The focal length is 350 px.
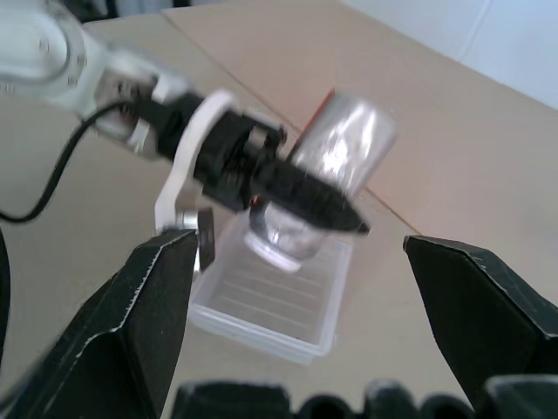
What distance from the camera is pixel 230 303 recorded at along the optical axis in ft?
0.89

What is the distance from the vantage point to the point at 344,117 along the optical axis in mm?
208

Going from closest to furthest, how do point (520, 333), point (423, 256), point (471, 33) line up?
1. point (520, 333)
2. point (423, 256)
3. point (471, 33)

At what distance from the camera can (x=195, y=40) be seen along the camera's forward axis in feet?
1.96

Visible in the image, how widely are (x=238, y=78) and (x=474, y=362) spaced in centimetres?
51.4

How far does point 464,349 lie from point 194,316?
22.0cm

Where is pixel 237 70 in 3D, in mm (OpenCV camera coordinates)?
(-58, -219, 541)

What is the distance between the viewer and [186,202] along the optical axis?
201mm

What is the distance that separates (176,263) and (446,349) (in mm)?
69

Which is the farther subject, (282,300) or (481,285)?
(282,300)

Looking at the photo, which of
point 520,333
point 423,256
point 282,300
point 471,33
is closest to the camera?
point 520,333

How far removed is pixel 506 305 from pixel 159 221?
17.1 cm

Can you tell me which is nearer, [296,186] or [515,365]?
[515,365]

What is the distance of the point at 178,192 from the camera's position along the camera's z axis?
0.639 feet

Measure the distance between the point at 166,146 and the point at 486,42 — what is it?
65.6 centimetres

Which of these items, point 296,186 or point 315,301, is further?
point 315,301

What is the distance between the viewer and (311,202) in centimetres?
19.5

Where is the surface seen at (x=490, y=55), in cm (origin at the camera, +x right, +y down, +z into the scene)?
(39.0, -27.7, 61.3)

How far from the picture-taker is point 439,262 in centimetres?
8.6

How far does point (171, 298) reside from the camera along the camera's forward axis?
7.9cm

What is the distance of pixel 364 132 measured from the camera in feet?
0.68

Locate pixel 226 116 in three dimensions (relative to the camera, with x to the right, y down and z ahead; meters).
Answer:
(-0.028, -0.055, 0.203)

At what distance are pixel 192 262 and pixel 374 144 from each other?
148 mm
